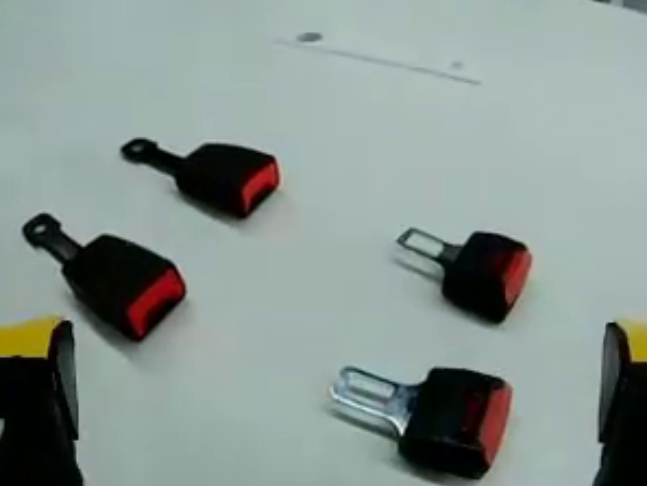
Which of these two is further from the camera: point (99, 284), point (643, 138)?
point (643, 138)
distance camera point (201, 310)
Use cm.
approx. 29.2 cm
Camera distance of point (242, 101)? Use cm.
approx. 50.0 cm
